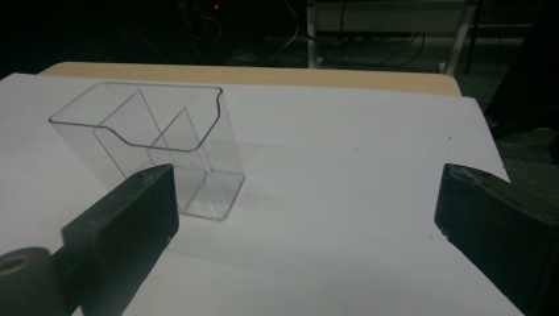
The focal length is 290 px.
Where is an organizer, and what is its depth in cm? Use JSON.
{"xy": [132, 127], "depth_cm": 26.5}
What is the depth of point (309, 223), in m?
0.25
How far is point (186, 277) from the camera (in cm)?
22.1
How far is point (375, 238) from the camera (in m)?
0.23
